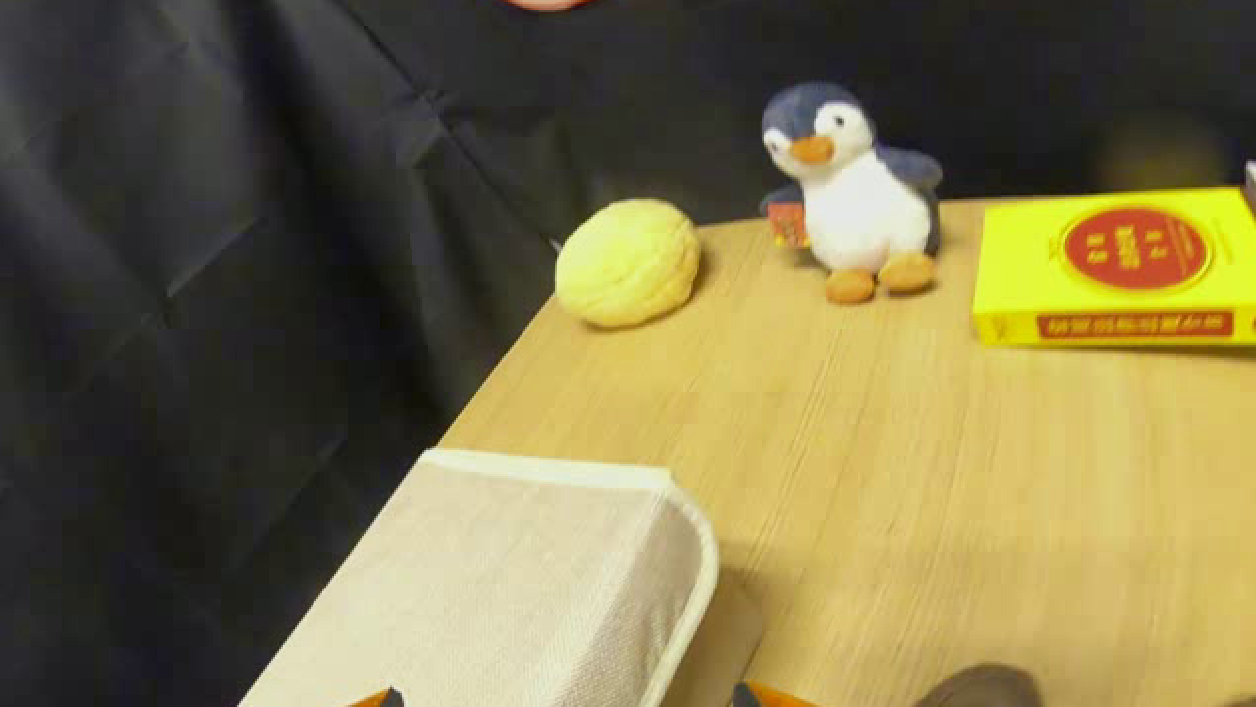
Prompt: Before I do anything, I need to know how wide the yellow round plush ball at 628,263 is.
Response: Around 0.153 meters

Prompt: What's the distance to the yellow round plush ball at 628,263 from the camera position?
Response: Around 0.651 meters

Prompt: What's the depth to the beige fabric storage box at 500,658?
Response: Around 0.254 meters

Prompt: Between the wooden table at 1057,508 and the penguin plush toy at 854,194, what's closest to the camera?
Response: The wooden table

